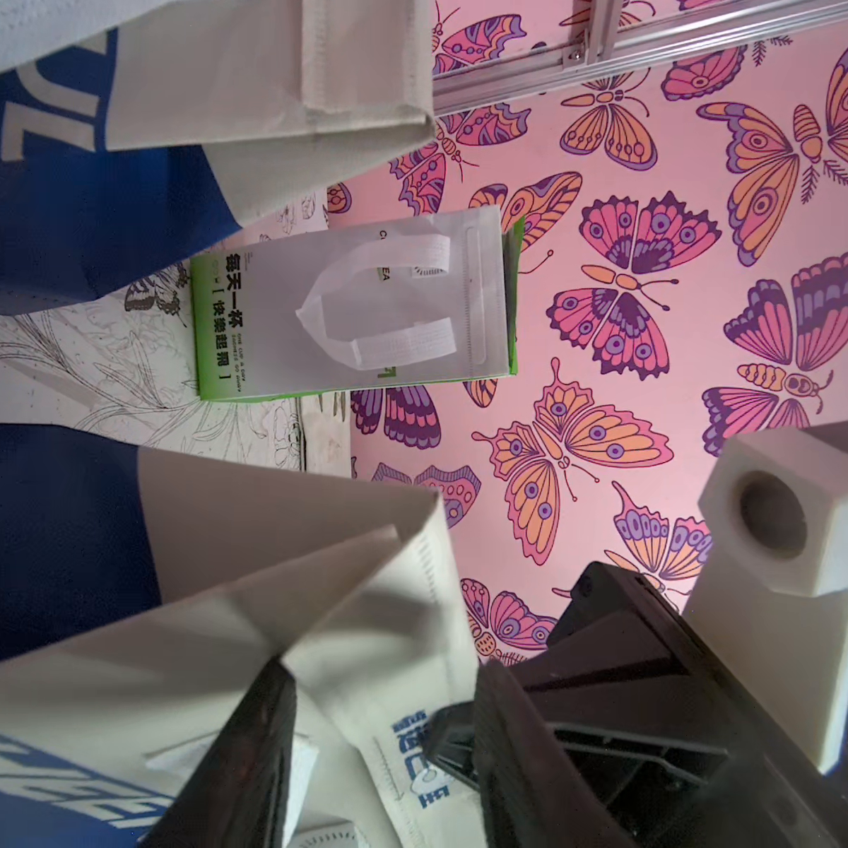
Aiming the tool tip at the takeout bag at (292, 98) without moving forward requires 1.0 in to the left and 4.0 in up.
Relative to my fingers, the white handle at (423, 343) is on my right.
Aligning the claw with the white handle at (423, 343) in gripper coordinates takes 1.0 in to the right and 0.9 in down.
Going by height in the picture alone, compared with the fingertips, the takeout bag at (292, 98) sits higher.
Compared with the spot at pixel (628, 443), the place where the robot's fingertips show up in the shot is lower.
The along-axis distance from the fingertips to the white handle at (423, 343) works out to 10.6 in.
